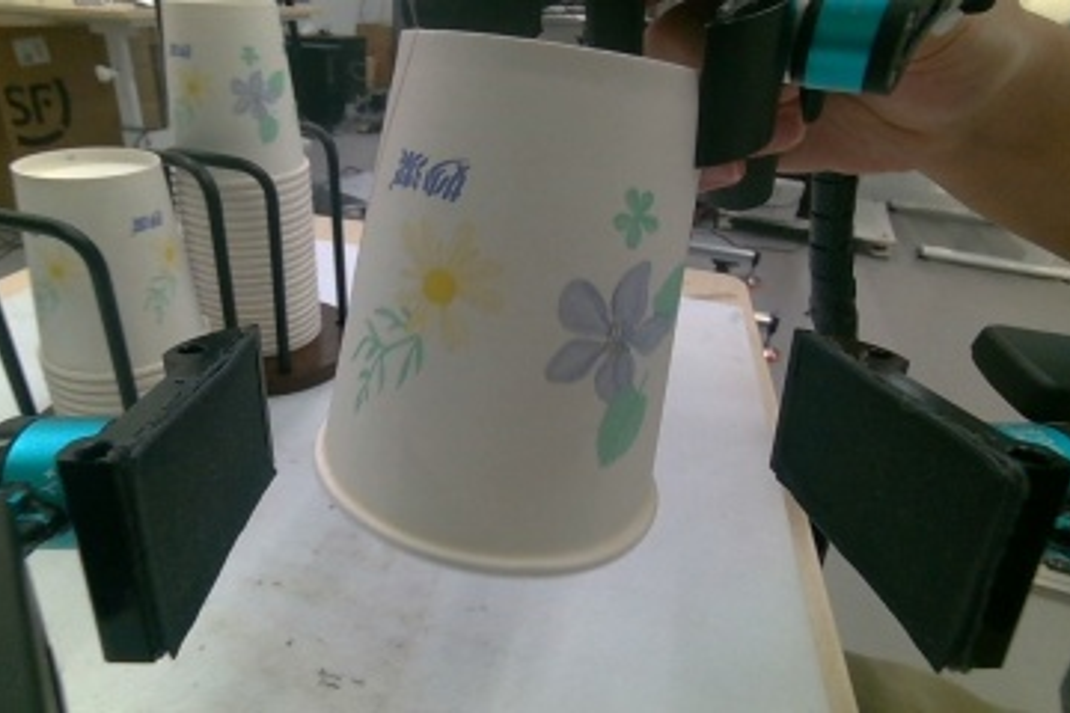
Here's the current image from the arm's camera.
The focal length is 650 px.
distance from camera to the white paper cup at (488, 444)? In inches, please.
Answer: Approx. 4.0 in.
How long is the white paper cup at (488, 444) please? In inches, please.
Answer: Approx. 3.1 in.
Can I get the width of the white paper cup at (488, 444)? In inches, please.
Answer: Approx. 2.2 in.
